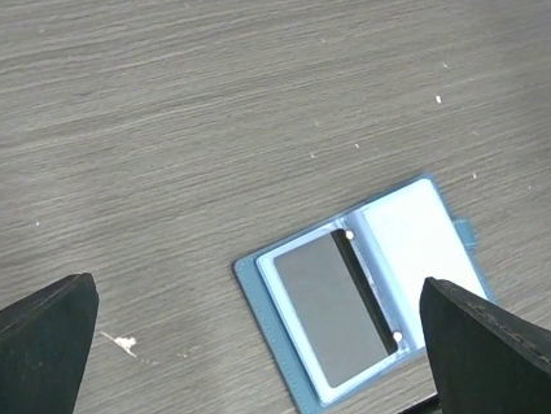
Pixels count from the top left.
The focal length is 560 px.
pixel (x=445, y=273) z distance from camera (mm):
366
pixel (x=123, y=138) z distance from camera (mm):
336
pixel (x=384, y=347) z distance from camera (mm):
348
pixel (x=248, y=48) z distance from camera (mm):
375
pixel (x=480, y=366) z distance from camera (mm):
108
